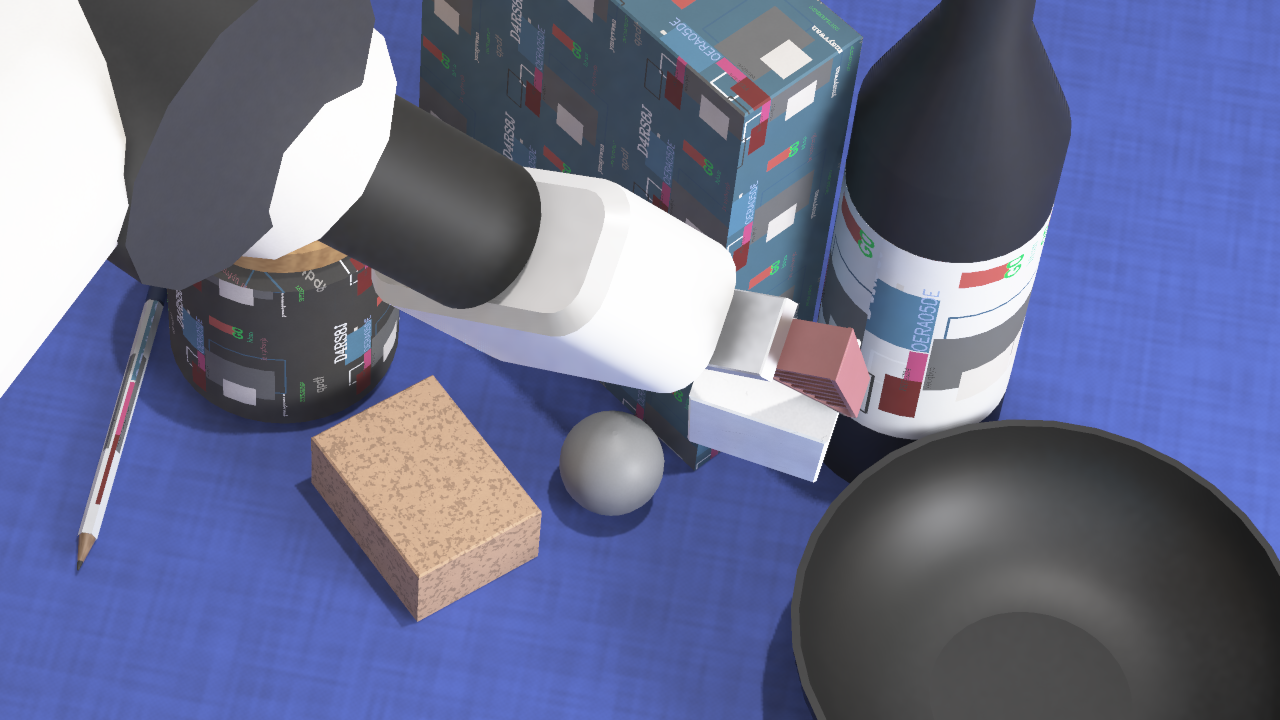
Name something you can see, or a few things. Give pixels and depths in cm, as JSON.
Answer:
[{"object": "box", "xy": [425, 497], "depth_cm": 138.8}, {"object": "pencil", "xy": [120, 421], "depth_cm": 142.9}]

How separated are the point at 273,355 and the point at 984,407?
268 mm

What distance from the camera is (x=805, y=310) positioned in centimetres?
141.5

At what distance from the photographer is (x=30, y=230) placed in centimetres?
83.2

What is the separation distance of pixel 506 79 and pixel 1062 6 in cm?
31.5

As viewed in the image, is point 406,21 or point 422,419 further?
point 406,21

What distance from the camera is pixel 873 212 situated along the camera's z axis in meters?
1.319

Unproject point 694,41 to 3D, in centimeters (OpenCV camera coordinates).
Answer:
(1.9, -11.0, 128.5)

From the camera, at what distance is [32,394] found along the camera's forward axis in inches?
56.77

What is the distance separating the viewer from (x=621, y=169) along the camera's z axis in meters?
1.355

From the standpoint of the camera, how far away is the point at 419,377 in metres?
1.459

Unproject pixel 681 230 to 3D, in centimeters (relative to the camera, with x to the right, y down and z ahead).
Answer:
(1.1, -3.5, 101.8)

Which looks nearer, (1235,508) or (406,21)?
(1235,508)

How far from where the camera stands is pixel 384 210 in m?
0.968

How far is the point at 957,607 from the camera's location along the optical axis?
1.408 m

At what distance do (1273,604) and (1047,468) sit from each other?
0.101 m

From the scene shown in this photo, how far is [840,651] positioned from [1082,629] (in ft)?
0.320

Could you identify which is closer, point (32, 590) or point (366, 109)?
point (366, 109)
